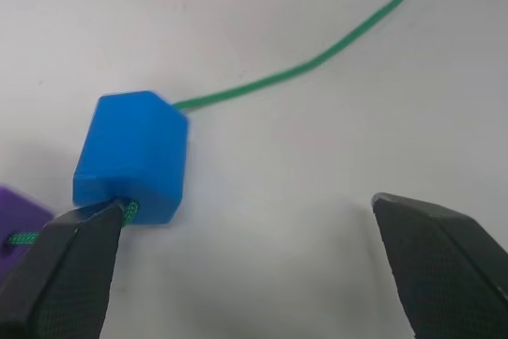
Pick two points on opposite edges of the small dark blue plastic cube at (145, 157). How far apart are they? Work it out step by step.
Physical span ≈ 3.0 cm
Edges: (85, 140), (184, 169)
Span in pixels = sqrt((184 - 85)^2 + (169 - 140)^2) = 103 px
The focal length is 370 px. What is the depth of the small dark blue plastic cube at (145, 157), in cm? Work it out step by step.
Distance from the camera = focal length * physical span / span in pixels = 370 * 3.0 / 103 = 10.8 cm
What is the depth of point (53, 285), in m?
0.061
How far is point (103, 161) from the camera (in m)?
0.102
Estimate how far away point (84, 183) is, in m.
0.101
